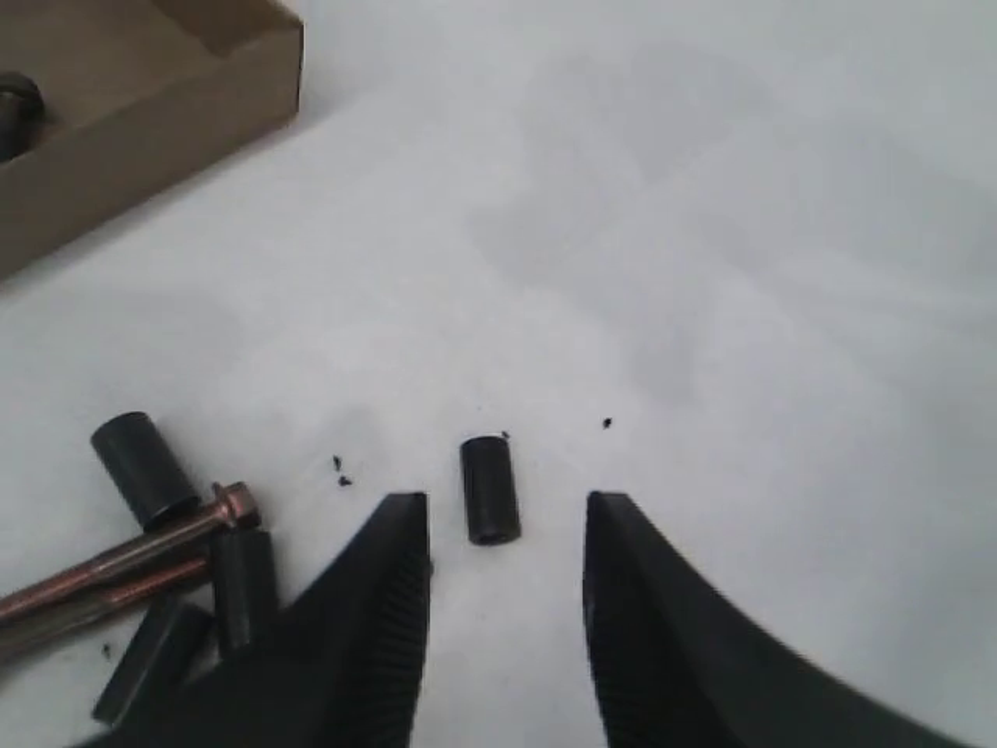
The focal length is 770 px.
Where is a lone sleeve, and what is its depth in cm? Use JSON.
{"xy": [488, 491], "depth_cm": 25.3}
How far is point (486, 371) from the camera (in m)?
0.29
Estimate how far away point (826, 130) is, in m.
0.42
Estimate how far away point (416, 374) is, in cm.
28.2
